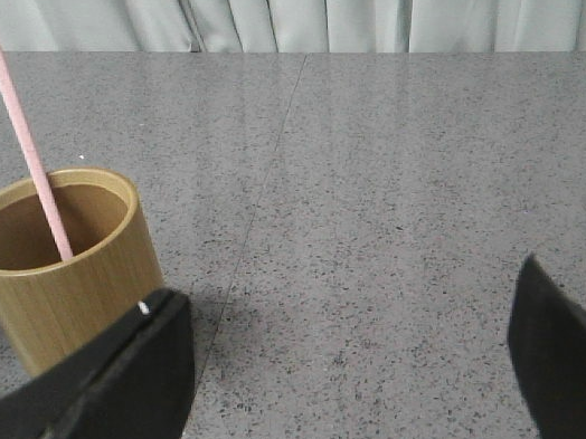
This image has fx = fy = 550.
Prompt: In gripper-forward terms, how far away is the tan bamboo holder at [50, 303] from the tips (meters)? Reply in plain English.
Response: Only counting the approach direction, the tan bamboo holder at [50, 303] is forward of the fingertip plane by 0.114 meters.

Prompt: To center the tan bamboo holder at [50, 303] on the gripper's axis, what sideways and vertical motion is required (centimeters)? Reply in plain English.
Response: Aligning the claw with the tan bamboo holder at [50, 303] in the gripper frame takes 13.2 centimeters to the left and 7.1 centimeters down.

